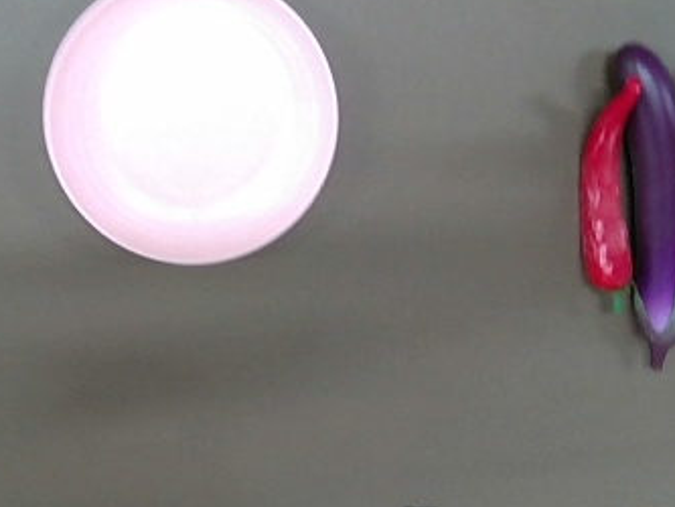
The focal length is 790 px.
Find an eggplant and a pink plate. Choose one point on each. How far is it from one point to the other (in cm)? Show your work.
Eggplant: at (657, 128), depth ≈ 55.6 cm
Pink plate: at (189, 96), depth ≈ 54.7 cm
Gap in the image plane ≈ 33.4 cm
Depth gap = 55.6 - 54.7 = 0.9 cm
Total distance = √(gap in the image plane² + depth gap²) = √(33.4² + 0.9²) = 33.4 cm
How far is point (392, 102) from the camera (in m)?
0.57
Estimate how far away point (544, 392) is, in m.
0.62
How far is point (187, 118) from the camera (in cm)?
55.0
